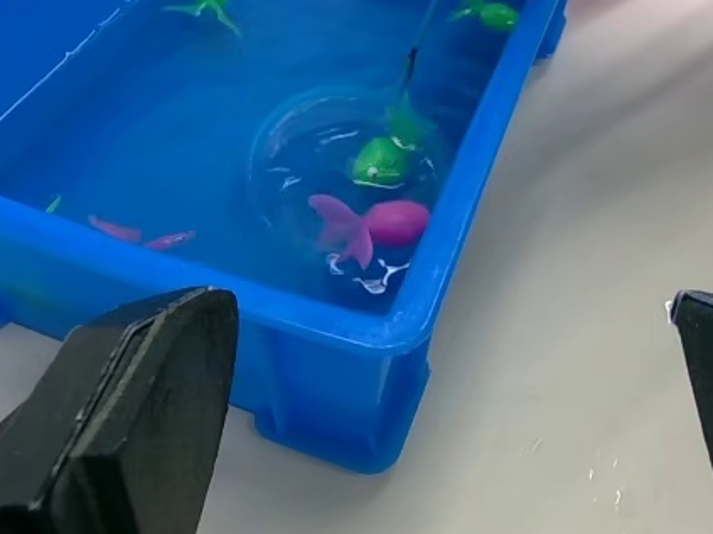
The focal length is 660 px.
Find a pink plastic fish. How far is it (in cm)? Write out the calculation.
Location: (395, 223)
Edges: (364, 268), (368, 211)
Size in the image = √((368 - 364)² + (268 - 211)²) = 57 px
Real size ≈ 2.2 cm
Distance = focal length · real size / size in the image = 660 · 2.2 / 57 = 25.5 cm
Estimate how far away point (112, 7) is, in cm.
27.5
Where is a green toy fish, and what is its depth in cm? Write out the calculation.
Location: (380, 162)
Edges: (356, 161), (407, 161)
Size in the image = 407 - 356 = 51 px
Real size ≈ 2.0 cm
Distance = focal length · real size / size in the image = 660 · 2.0 / 51 = 25.9 cm
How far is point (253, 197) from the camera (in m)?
0.25
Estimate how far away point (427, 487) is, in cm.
20.9
